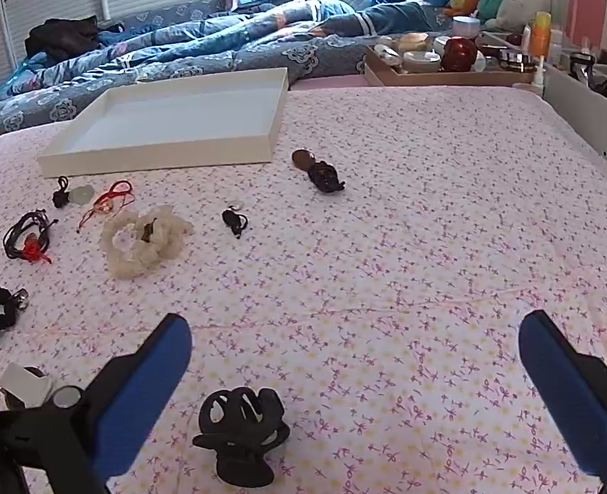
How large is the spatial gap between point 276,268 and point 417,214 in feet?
0.44

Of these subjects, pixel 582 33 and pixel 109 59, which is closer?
pixel 582 33

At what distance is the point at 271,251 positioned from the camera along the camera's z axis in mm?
328

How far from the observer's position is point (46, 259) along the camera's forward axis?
0.33 metres

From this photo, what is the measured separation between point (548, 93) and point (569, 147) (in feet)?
1.10

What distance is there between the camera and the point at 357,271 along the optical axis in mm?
303

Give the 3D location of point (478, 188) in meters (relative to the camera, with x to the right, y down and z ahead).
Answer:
(0.172, -0.056, 0.363)

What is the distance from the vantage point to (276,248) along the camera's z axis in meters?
0.33

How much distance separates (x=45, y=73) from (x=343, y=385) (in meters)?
2.04

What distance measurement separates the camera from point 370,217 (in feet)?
1.14

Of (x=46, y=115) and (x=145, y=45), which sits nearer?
(x=46, y=115)

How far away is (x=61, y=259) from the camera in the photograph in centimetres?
34.0

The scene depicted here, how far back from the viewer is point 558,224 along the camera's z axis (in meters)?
0.31

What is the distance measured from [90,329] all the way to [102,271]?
0.07 meters

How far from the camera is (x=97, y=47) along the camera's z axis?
1.90 meters

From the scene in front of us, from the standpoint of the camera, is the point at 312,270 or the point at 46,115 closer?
the point at 312,270

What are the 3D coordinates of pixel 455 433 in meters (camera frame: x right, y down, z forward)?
(0.083, 0.110, 0.198)

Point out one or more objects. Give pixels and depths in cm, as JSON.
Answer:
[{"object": "cream scrunchie", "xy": [142, 241], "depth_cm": 33.3}, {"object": "small black charm", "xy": [235, 220], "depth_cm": 35.2}]
